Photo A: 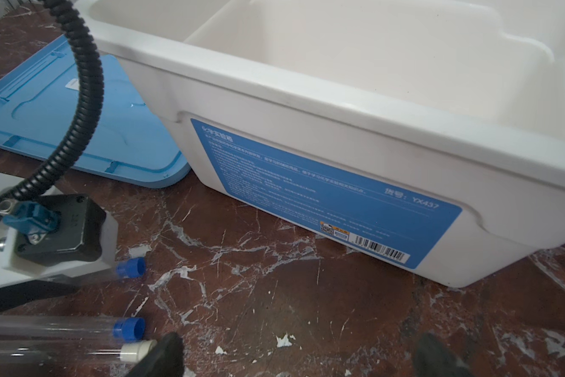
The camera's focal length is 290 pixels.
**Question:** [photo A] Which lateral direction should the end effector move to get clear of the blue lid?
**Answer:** right

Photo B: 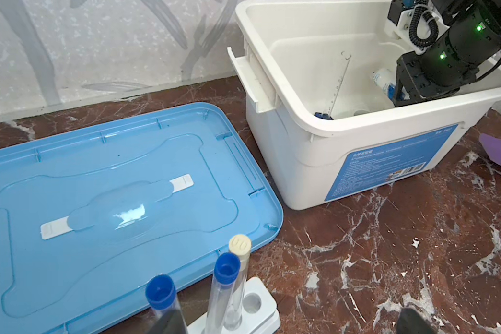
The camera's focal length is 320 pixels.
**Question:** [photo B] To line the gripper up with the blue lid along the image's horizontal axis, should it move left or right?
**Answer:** left

